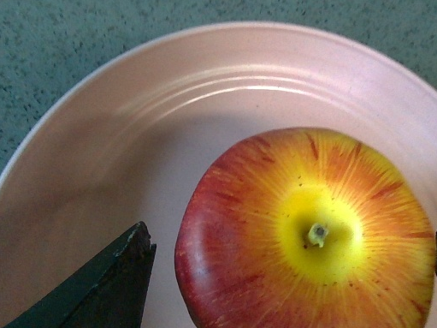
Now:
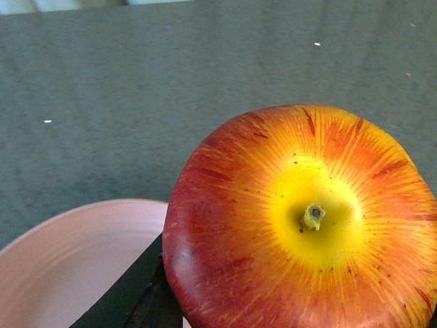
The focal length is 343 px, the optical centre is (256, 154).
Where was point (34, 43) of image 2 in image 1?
out of view
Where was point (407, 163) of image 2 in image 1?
moved
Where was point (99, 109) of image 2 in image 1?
out of view
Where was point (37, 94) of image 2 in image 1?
out of view
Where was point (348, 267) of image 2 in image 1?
moved
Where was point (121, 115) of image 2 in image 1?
out of view
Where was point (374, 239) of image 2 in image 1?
moved
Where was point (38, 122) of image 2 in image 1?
out of view
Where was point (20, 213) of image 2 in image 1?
[135, 21]
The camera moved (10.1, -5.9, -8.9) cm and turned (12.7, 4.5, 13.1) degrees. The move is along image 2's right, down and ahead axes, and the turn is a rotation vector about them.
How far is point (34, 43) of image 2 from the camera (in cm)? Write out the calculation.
Match in image 1: out of view, so can't triangulate
Depth ≈ 40.3 cm
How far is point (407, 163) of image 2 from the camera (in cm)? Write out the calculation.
Match in image 1: it moved, so can't triangulate
Depth ≈ 8.0 cm
